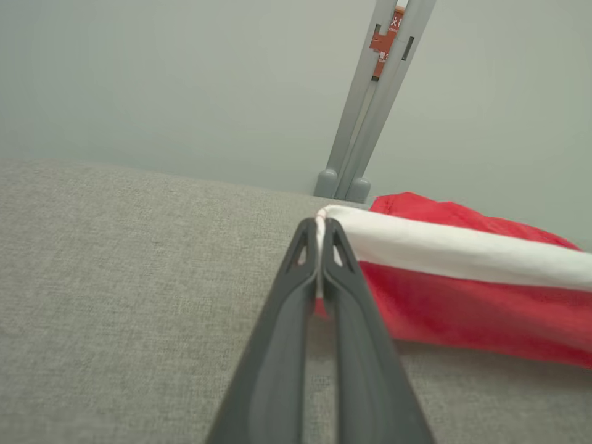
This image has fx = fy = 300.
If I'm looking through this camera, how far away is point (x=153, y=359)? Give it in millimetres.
144mm
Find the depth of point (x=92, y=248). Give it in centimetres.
18.6cm
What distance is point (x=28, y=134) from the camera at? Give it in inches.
20.4in
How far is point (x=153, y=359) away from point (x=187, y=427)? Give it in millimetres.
35mm
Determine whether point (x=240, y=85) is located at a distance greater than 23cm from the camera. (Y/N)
Y
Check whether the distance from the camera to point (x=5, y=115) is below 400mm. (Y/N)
N
